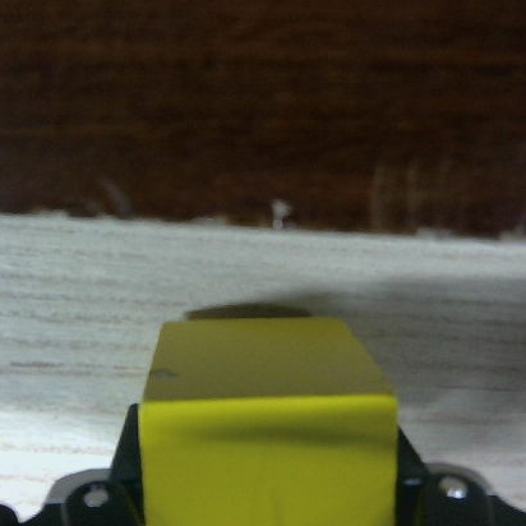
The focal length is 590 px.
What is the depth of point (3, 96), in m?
0.078
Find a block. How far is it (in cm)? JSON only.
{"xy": [270, 416], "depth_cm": 11.3}
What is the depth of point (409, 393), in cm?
17.3
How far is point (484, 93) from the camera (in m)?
0.076
